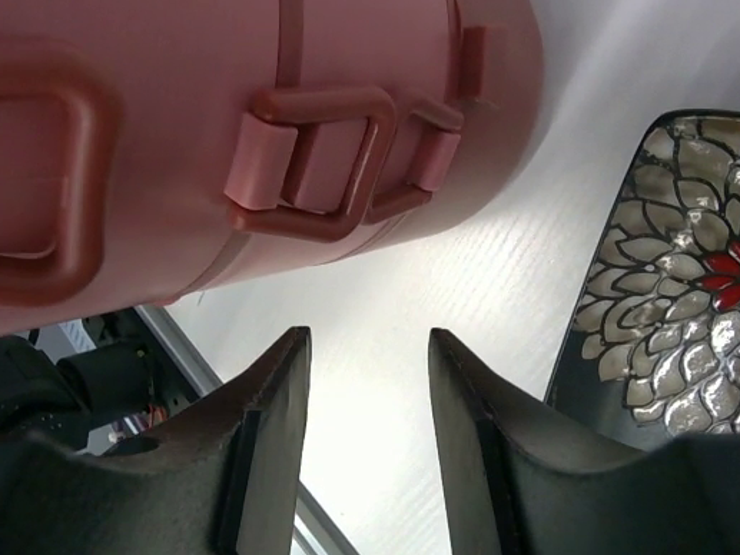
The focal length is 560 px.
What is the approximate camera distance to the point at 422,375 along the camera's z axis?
0.31 metres

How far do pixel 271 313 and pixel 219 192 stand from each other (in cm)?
26.9

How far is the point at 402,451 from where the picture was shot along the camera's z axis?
0.33 meters

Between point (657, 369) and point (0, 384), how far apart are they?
0.39m

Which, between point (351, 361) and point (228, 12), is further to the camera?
point (351, 361)

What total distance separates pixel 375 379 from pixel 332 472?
0.08 meters

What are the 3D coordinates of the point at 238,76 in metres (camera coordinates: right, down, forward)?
(-0.025, -0.038, 0.105)

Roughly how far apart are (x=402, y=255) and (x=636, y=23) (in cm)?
15.1

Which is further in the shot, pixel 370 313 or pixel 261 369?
pixel 370 313

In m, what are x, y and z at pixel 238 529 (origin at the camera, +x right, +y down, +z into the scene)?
(-0.017, 0.032, 0.072)

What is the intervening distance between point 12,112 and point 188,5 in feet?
0.12

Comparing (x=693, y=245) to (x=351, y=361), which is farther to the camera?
(x=351, y=361)

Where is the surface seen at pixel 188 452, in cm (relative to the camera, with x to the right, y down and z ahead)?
(-2.3, 2.2, 7.2)

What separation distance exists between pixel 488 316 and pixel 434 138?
5.44 inches

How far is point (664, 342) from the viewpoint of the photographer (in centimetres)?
22.2

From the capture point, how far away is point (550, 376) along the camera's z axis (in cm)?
26.2

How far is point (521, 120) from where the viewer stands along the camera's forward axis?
0.22 meters

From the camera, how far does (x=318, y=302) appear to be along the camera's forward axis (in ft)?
1.14

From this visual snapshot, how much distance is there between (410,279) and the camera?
11.93 inches

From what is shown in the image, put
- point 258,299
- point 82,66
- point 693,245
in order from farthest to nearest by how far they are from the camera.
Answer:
point 258,299
point 693,245
point 82,66

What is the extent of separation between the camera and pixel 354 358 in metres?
0.34

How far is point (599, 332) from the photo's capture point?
0.23m

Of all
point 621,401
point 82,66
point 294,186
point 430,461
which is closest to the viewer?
point 82,66
